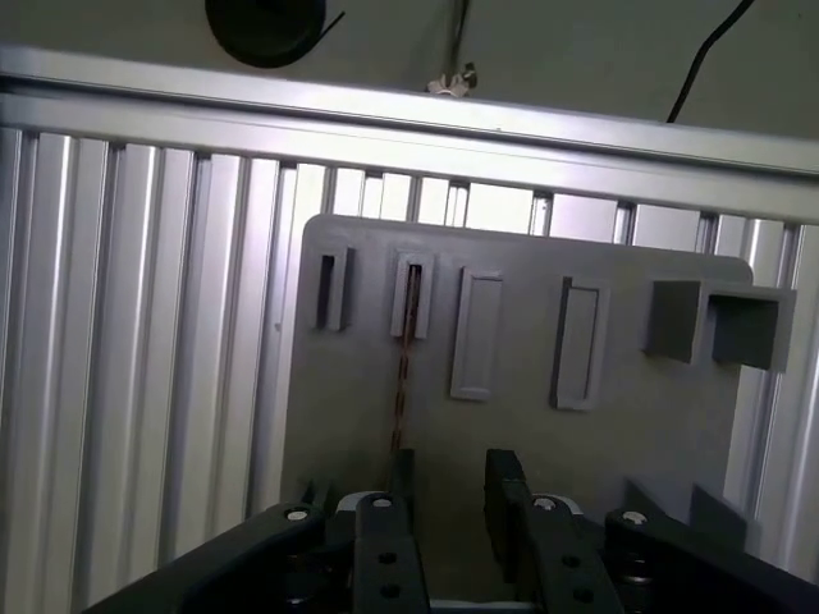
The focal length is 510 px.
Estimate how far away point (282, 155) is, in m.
0.232
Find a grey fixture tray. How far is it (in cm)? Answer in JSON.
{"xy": [584, 357], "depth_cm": 22.5}
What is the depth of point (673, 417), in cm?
23.2
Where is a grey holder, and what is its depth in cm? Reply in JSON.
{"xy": [737, 322], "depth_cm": 21.7}
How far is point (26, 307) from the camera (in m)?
0.234
